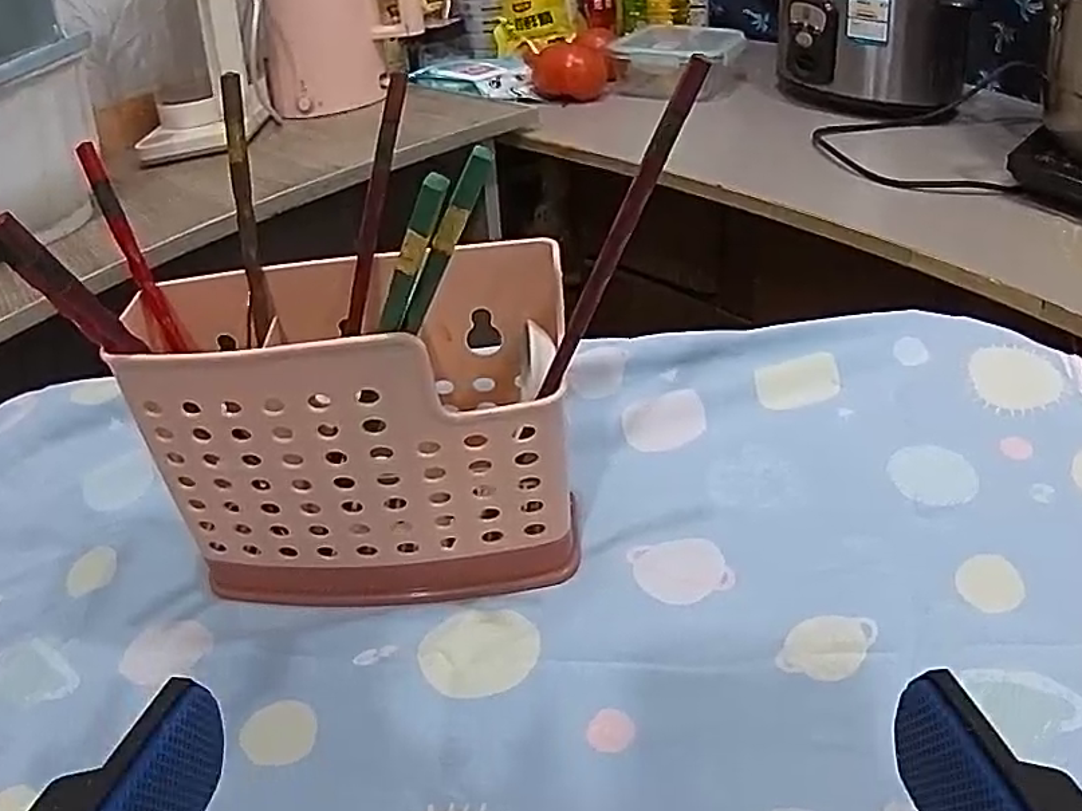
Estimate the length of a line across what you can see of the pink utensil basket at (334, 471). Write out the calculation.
True size ≈ 15.9 cm
Edges: (327, 258), (362, 605)
Apparent size = √((362 - 327)² + (605 - 258)²) = 349 px
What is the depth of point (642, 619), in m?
0.358
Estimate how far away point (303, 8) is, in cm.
81.7
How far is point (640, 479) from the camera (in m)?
0.427
